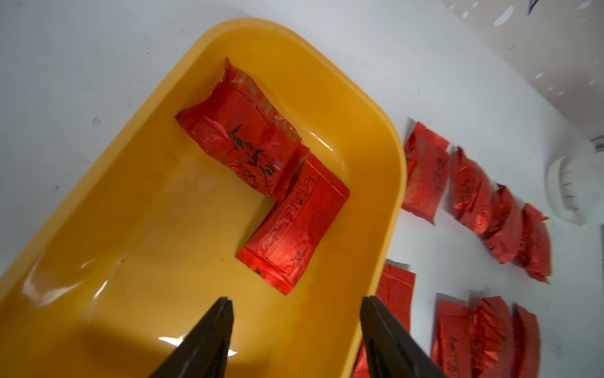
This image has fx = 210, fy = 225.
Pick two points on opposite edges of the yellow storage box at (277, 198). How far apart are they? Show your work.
Physical size ≈ 18.7 cm
Edges: (65, 198), (402, 198)
Apparent size = 402 - 65 = 337 px
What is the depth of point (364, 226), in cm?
16.8
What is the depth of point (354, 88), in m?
0.161
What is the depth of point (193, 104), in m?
0.131
